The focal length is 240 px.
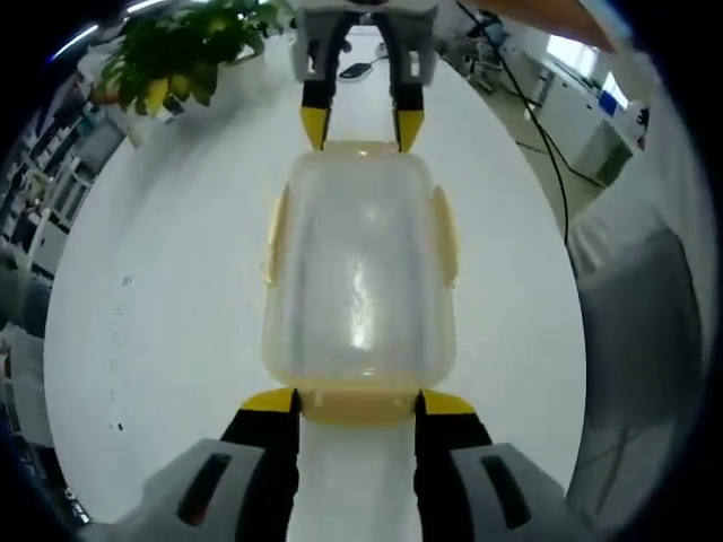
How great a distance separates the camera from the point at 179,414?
16.5 cm

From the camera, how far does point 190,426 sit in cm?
16.2

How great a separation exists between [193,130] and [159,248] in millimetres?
313

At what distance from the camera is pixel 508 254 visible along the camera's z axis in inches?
8.63

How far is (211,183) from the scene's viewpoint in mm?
270

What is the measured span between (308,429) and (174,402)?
0.499 feet

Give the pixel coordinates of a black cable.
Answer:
(543, 137)

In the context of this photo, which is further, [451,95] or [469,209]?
[451,95]

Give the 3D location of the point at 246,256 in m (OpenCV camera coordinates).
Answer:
(-0.113, -0.024, 0.225)

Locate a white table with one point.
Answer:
(170,316)

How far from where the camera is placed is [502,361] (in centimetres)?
18.1

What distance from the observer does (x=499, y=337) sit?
7.45 inches

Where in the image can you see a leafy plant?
[181,58]

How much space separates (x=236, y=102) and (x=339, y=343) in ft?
1.562

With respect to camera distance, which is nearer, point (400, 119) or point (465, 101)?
point (400, 119)

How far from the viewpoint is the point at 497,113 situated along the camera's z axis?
5.456 ft

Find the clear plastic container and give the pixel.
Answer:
(359, 281)

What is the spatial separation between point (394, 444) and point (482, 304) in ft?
0.483

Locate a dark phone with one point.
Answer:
(356, 70)

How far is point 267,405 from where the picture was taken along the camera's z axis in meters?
0.086

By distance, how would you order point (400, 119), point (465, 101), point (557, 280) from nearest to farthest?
1. point (400, 119)
2. point (557, 280)
3. point (465, 101)

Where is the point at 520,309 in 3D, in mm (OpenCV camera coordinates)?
(163, 30, 197)
